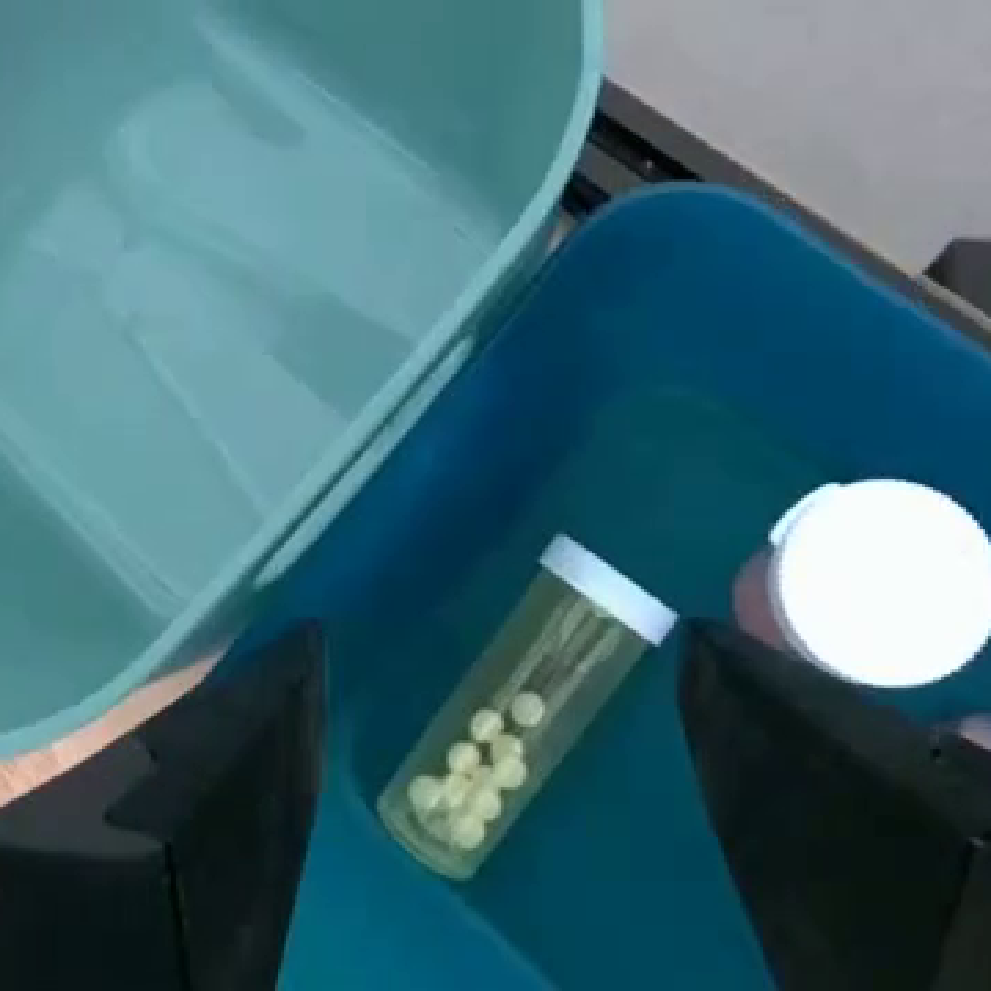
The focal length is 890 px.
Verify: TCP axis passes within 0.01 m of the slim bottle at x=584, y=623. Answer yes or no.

No

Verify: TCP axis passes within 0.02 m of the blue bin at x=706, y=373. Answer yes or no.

No

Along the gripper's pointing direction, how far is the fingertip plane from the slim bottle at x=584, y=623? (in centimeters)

4.3 cm

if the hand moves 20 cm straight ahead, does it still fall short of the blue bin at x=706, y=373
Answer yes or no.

No

